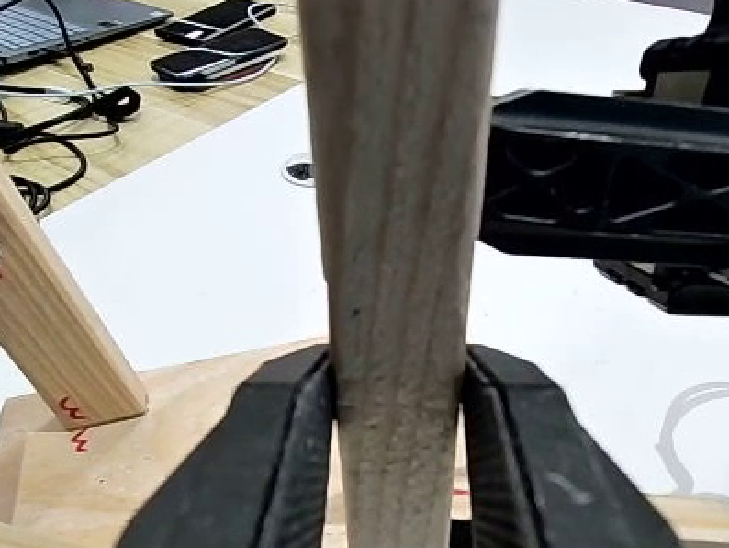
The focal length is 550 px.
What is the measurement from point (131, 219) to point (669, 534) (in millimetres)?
457

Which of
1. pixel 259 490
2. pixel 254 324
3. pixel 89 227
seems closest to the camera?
pixel 259 490

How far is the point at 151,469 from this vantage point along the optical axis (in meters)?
0.250

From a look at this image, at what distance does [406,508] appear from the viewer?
3.92 inches

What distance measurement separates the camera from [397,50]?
0.234 feet

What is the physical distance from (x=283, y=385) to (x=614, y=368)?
29.5 centimetres

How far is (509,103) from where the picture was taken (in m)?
0.114

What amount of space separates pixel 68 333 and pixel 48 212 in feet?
0.903

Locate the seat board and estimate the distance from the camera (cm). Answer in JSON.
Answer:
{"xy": [149, 460], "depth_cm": 25.5}

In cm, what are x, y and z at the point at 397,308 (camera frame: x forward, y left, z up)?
(8.5, -0.5, -0.5)

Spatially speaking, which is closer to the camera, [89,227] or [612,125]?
[612,125]

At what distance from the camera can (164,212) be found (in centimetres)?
46.1

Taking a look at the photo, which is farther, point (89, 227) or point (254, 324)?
point (89, 227)

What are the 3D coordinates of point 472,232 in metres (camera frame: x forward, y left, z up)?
(0.082, -0.016, 0.006)

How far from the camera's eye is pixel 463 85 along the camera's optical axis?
0.240ft

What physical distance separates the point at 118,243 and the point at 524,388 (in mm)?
409

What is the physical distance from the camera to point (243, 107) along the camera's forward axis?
624 millimetres

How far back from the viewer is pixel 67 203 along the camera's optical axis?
0.485 meters
